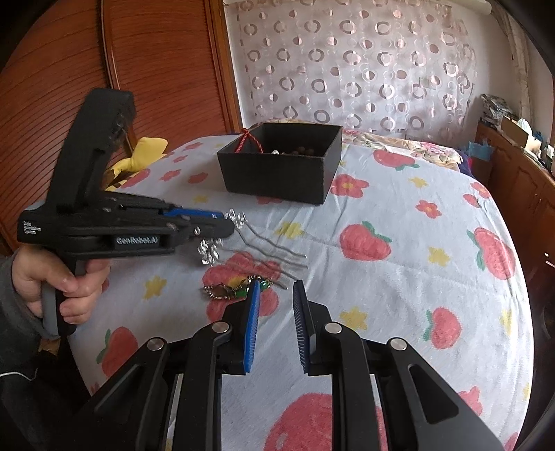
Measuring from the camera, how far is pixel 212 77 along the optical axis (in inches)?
39.68

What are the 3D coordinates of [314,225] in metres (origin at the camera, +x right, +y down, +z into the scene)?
(0.037, -0.008, 0.207)

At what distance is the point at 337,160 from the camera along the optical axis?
26.7 cm

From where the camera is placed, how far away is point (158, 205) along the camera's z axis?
175 millimetres

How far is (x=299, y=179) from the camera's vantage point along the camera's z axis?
8.47 inches

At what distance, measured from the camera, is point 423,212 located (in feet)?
0.67

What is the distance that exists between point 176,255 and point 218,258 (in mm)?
48

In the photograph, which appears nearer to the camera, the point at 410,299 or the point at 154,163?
the point at 410,299

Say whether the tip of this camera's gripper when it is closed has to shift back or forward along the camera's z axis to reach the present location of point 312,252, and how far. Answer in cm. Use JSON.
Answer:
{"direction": "forward", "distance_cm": 5.4}

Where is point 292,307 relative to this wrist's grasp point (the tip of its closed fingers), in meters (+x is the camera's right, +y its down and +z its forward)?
(0.010, 0.016, 0.018)

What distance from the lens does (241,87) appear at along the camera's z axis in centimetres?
191.1

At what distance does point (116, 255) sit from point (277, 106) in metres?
2.29

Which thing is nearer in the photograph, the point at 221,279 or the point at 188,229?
the point at 188,229

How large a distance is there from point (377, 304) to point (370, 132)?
208.0 cm

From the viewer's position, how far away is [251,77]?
179.0cm

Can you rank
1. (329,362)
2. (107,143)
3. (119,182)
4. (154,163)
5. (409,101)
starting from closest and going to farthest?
(329,362), (107,143), (154,163), (119,182), (409,101)

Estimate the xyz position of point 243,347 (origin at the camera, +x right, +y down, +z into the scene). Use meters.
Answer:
(-0.012, 0.042, 0.071)

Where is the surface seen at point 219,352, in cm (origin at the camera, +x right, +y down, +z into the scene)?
(-2.1, 4.3, 6.8)

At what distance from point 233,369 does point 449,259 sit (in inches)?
7.90

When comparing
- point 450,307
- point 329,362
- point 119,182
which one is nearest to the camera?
point 329,362

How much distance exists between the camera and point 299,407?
0.09 metres

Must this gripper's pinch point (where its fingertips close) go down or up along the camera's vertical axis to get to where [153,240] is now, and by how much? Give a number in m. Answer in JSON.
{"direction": "up", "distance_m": 0.033}

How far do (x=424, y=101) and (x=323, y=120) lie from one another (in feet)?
3.40

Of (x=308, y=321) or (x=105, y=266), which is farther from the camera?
(x=105, y=266)

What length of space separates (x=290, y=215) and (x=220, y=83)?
131.1 centimetres

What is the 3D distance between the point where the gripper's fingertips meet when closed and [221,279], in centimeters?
6.3

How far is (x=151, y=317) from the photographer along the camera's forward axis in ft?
0.48
